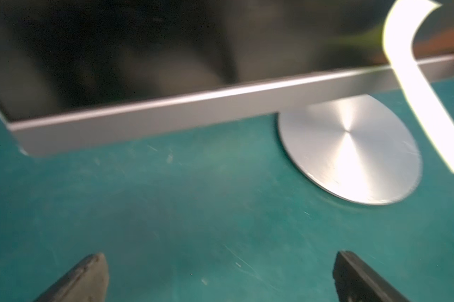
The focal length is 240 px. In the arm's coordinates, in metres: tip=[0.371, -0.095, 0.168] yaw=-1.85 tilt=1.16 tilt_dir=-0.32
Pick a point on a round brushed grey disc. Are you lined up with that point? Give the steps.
Round brushed grey disc: pixel (347, 140)
Spot straight below the gripper: (208, 294)
Offset right in the picture ≈ 0.182 m
Offset up in the picture ≈ 0.159 m
Picture right, in the arm's axes = (cos(yaw), sin(yaw)) = (cos(-1.85), sin(-1.85)) = (-0.276, -0.961)
Picture up, in the arm's axes = (-sin(yaw), cos(yaw)) = (0.961, -0.276)
Move = offset right * picture right + offset up * picture up = 0.182 * (-0.276, -0.961) + 0.159 * (0.961, -0.276) = (0.103, -0.219) m
New position = tip + move = (0.371, -0.095) + (0.103, -0.219) = (0.474, -0.314) m
Length of the move = sqrt(0.103^2 + (-0.219)^2) = 0.242 m
Lined up (within 0.02 m)? 0.242 >= 0.02, so no
